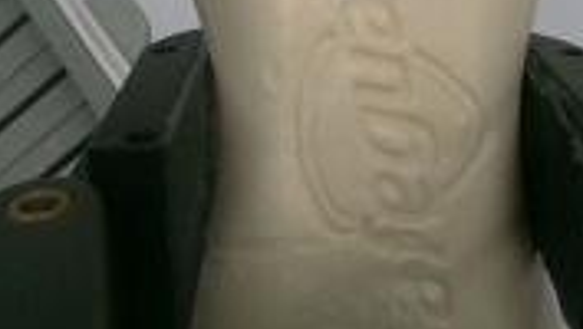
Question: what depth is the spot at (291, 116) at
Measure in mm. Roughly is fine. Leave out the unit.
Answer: 74

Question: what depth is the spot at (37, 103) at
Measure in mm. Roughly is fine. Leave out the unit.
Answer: 165

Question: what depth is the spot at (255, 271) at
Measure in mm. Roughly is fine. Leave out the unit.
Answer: 77

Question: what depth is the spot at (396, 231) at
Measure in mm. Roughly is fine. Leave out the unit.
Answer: 74

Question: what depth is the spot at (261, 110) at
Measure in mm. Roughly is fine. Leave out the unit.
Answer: 76

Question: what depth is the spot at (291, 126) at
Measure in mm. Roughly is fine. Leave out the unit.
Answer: 74

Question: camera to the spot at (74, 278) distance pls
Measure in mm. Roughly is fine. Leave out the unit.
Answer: 64

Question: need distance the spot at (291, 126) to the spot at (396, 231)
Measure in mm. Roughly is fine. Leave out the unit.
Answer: 15

